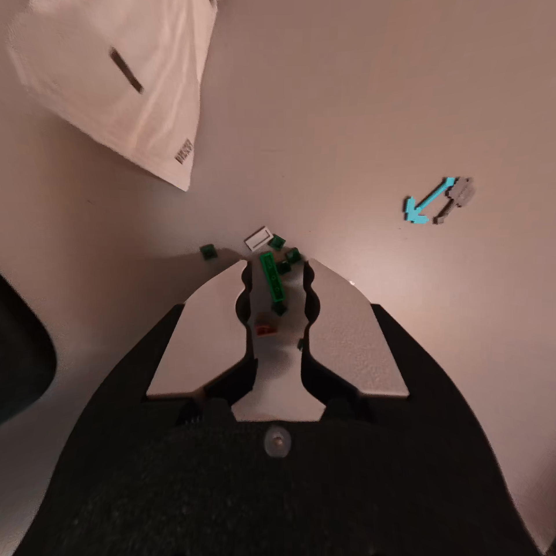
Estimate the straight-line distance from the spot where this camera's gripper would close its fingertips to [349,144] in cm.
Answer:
8.2

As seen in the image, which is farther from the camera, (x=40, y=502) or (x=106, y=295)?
(x=40, y=502)

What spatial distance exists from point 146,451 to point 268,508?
0.027 meters

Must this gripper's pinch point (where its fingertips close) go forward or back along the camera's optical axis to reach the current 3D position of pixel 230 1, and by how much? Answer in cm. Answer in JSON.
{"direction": "back", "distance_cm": 2.6}

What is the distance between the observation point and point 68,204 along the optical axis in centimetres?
13.4

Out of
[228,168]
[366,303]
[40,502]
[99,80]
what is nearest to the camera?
[99,80]

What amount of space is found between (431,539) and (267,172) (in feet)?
0.484

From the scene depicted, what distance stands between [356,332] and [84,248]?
15.9 cm

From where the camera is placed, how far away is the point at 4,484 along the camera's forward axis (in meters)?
0.171

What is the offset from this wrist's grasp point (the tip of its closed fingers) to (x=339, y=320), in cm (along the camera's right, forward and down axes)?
(2.3, -5.8, 2.4)

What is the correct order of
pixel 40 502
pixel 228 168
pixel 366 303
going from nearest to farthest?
pixel 366 303 < pixel 228 168 < pixel 40 502

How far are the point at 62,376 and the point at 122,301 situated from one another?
6.9cm

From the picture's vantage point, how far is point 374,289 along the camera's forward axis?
6.18 inches

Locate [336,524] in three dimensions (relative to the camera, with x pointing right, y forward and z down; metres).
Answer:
(0.010, 0.039, 0.041)

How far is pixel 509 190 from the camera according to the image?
14.7 cm

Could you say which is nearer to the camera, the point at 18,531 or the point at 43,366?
the point at 43,366

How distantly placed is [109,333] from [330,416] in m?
0.155

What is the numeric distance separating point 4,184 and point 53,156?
0.105 feet

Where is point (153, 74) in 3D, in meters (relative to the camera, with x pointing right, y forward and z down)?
(-0.040, 0.074, -0.065)

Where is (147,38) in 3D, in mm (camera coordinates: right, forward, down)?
(-37, 67, -68)

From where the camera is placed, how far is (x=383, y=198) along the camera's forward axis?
0.474 feet

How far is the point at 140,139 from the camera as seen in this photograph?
8.1 cm

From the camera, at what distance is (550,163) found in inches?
5.72

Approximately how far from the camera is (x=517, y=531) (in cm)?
4.1

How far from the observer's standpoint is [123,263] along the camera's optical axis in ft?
0.469

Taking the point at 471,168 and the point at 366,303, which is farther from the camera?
the point at 471,168

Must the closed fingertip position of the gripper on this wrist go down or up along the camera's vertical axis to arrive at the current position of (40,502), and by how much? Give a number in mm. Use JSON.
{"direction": "down", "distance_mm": 178}
